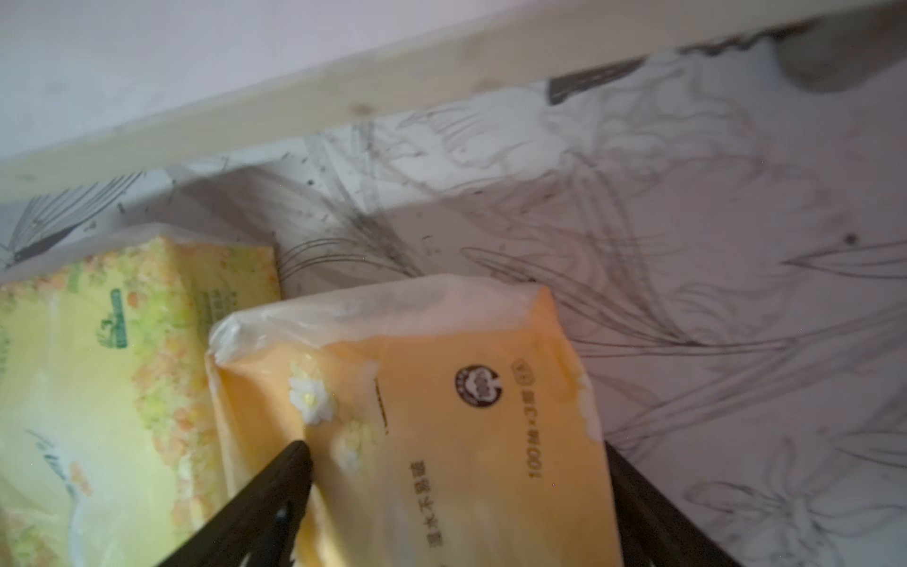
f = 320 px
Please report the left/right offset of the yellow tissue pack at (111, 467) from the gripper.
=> Close to 10.1 cm to the left.
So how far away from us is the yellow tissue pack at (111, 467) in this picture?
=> 9.6 cm, roughly.
